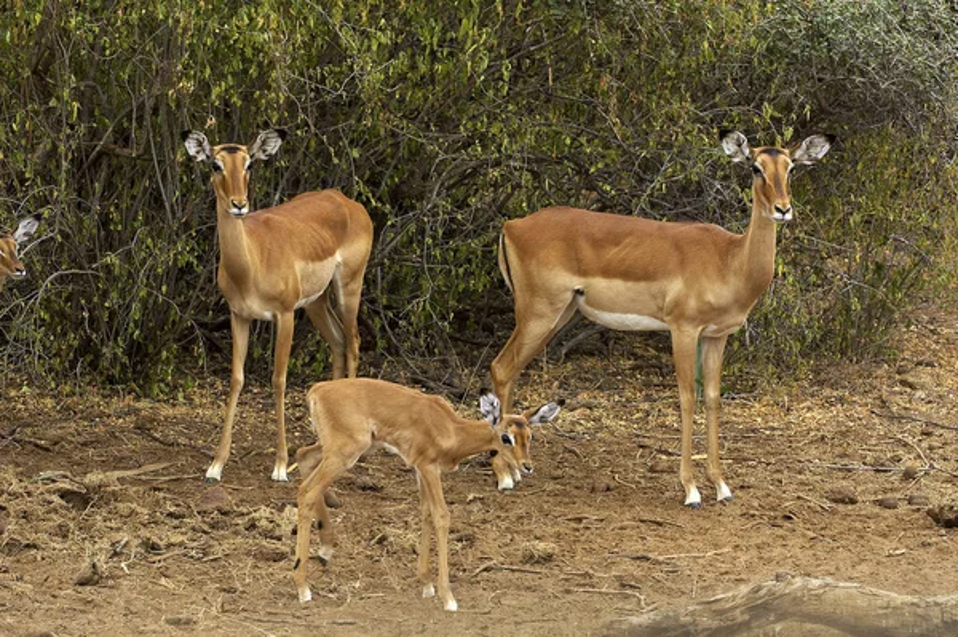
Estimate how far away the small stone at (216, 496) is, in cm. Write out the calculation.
Opposite edges: (194, 503), (232, 503)
Real size ≈ 16.0 cm
Size in pixels = 232 − 194 = 38 px
Focal length ≈ 3290 px
Depth = focal length × real size ÷ size in pixels = 3290 × 16.0 ÷ 38 = 1385.3 cm
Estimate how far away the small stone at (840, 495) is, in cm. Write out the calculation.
Opposite edges: (825, 496), (858, 496)
Real size ≈ 14.7 cm
Size in pixels = 858 − 825 = 33 px
Depth = focal length × real size ÷ size in pixels = 3290 × 14.7 ÷ 33 = 1465.5 cm
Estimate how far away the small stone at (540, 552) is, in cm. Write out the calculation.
Opposite edges: (522, 552), (558, 552)
Real size ≈ 14.0 cm
Size in pixels = 558 − 522 = 36 px
Depth = focal length × real size ÷ size in pixels = 3290 × 14.0 ÷ 36 = 1279.4 cm
